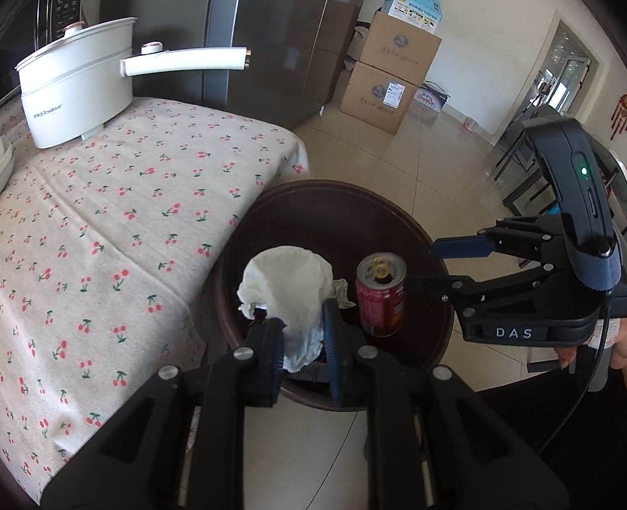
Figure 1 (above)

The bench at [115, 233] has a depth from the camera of 16 cm.
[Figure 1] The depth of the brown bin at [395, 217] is 31 cm.
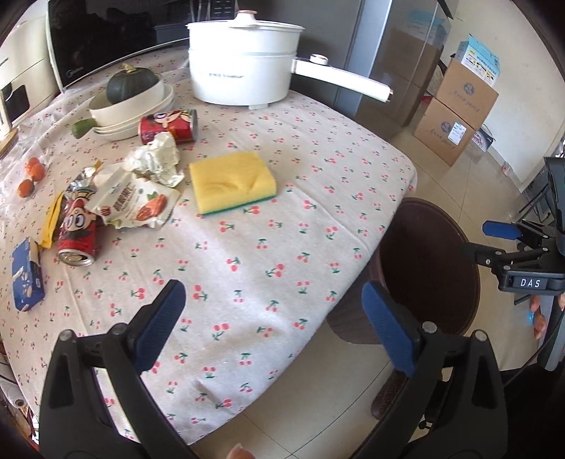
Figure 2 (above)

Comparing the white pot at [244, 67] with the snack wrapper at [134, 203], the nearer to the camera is the snack wrapper.
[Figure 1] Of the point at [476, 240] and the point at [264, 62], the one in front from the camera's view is the point at [476, 240].
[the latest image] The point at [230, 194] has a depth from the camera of 22 cm.
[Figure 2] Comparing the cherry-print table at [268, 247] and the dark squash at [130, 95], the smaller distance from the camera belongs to the cherry-print table.
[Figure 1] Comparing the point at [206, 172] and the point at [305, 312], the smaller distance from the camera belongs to the point at [305, 312].
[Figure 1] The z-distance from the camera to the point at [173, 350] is 15 cm.
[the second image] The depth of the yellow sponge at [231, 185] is 22 cm.
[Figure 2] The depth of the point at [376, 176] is 30 cm.
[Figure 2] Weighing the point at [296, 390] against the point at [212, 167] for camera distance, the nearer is the point at [212, 167].
